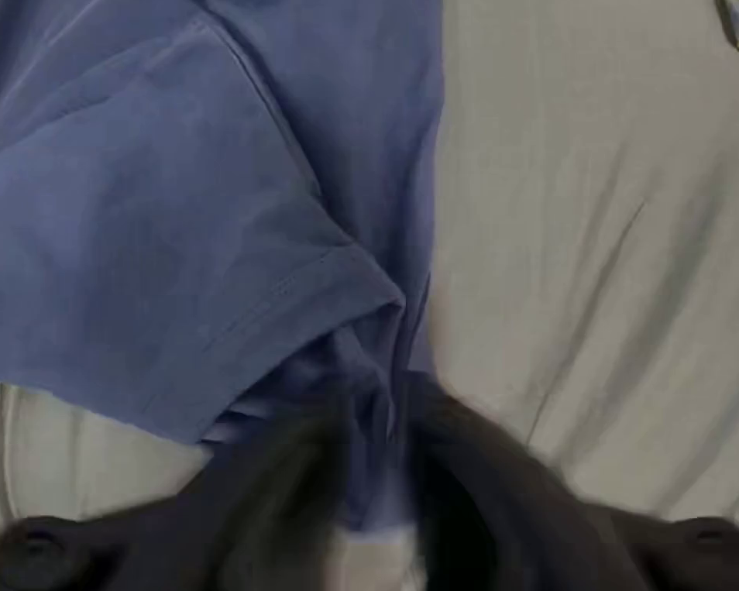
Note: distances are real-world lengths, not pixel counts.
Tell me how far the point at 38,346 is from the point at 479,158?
0.198m

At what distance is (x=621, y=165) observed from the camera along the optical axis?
14.8cm

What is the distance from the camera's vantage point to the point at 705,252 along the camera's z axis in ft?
0.452

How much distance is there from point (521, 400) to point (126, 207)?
0.164 meters

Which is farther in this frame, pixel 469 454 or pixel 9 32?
pixel 9 32

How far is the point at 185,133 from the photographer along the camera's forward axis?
16.0 cm

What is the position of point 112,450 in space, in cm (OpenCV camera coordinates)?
(-10.3, 6.8, 15.6)

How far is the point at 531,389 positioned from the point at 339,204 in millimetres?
93

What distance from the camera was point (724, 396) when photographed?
0.129 metres

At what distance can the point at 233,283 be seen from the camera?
5.94 inches

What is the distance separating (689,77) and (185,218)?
0.745ft

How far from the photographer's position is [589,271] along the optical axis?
0.145m

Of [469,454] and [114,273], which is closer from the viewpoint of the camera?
[469,454]

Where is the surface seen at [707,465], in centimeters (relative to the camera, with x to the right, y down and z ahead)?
(12.2, 7.1, 12.7)

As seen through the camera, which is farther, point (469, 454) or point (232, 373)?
point (232, 373)

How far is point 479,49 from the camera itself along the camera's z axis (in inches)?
6.35

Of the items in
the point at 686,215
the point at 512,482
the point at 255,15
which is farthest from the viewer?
the point at 255,15

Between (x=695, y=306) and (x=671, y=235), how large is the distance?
29mm

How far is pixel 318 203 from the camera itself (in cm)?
15.2

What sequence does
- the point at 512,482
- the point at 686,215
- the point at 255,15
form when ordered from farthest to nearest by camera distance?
the point at 255,15
the point at 686,215
the point at 512,482

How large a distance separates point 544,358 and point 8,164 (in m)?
0.251

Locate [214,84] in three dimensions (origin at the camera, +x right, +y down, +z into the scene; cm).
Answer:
(-6.6, -8.5, 16.1)

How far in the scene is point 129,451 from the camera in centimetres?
15.5
